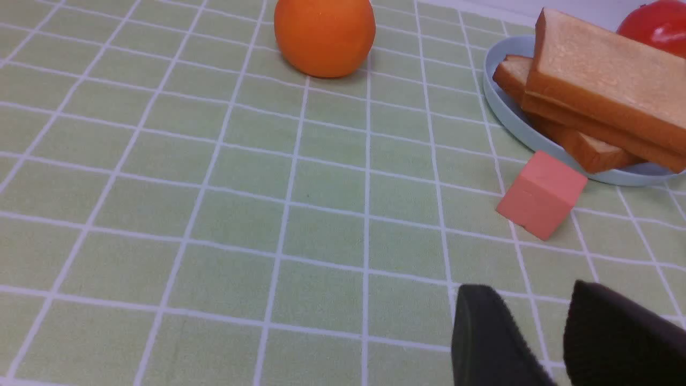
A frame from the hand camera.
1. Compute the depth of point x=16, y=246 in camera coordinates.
22.4 cm.
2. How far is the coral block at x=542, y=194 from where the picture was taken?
28.9 cm.
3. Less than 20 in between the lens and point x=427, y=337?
Yes.
